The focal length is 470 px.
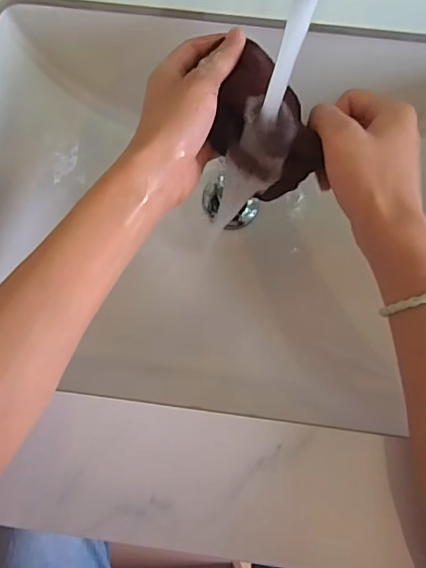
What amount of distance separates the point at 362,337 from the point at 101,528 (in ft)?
0.884

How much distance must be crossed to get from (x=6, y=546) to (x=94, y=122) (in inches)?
18.81

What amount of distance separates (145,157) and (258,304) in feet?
0.675

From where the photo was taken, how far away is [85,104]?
447 millimetres

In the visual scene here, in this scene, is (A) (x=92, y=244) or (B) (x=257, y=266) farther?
(B) (x=257, y=266)

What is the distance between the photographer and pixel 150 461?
0.315 metres

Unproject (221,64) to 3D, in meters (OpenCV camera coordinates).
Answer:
(0.003, -0.153, 0.335)

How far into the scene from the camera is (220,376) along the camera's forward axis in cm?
41.0

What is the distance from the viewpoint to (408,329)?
32.5 centimetres

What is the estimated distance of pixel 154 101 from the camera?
1.076 ft

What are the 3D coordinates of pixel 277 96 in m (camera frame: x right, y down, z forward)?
(0.040, -0.124, 0.322)

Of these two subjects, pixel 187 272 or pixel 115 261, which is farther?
pixel 187 272

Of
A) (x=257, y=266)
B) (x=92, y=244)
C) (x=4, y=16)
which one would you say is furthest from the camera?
(x=257, y=266)

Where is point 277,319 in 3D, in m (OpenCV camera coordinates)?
(0.057, 0.034, 0.455)

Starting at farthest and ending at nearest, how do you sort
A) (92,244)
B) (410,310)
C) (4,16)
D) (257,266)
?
(257,266)
(4,16)
(410,310)
(92,244)

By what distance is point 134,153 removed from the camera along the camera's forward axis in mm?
310

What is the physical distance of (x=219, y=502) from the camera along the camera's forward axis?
1.033 ft

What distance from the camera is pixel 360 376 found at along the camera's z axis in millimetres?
409

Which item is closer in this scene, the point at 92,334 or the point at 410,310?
the point at 410,310

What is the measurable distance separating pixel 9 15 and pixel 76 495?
0.382 meters

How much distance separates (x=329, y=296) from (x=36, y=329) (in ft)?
0.952

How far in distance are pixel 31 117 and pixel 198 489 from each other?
1.100ft

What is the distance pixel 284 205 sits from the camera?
511mm
